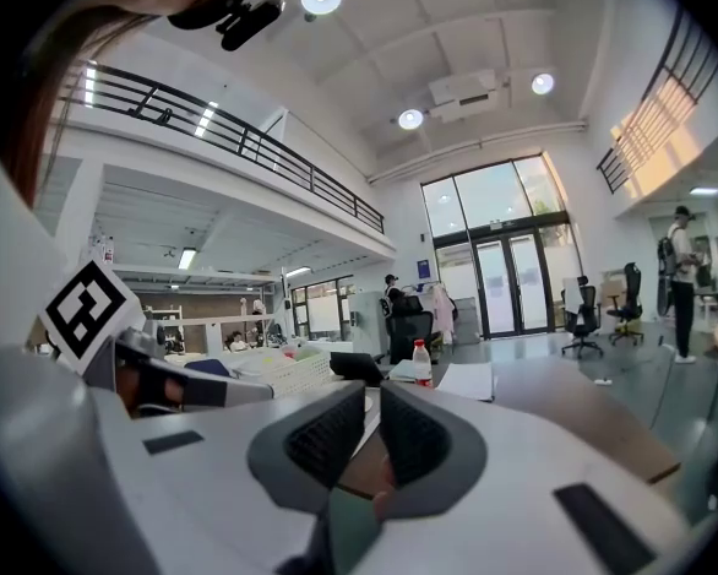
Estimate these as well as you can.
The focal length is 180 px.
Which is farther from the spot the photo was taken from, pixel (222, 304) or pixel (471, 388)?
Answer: pixel (222, 304)
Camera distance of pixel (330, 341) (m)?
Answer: 5.51m
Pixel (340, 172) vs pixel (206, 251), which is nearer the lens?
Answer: pixel (206, 251)
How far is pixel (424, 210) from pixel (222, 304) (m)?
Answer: 5.83m
